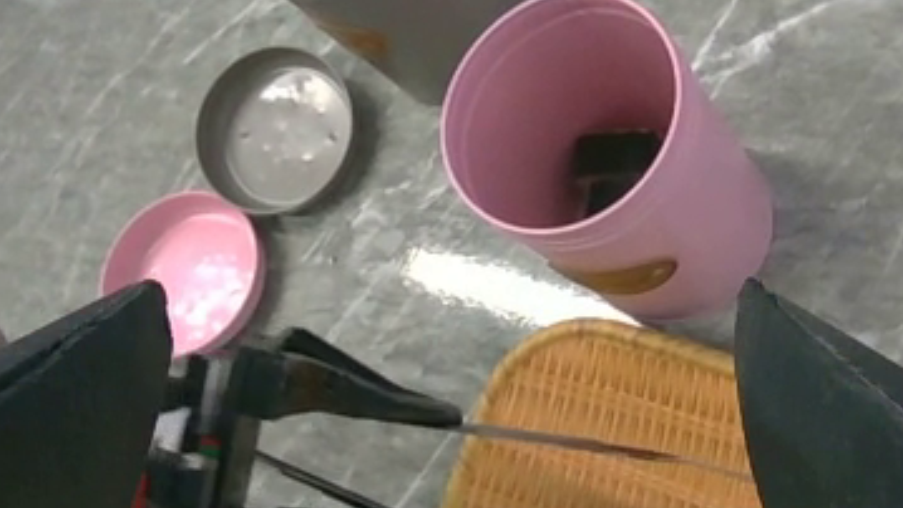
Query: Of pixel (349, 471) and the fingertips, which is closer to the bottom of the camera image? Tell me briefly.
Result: Pixel (349, 471) is closer to the bottom edge than the fingertips.
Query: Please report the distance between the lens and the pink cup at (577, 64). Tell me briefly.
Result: Its depth is about 45.7 cm.
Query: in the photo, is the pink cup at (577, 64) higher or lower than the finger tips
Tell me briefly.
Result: In the photo, the pink cup at (577, 64) appears higher than the finger tips.
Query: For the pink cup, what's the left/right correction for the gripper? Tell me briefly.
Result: My estimate is 4.7 cm to the right.
